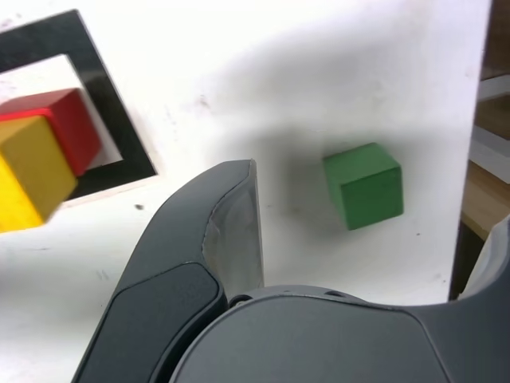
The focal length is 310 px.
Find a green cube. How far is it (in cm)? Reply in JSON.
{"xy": [363, 175], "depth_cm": 19.6}
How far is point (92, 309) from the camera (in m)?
0.288
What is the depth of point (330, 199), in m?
0.248
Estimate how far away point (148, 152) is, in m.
0.213
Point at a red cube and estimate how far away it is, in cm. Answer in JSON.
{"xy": [62, 108], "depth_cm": 16.7}
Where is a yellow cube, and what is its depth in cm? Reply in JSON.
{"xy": [37, 179], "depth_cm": 14.2}
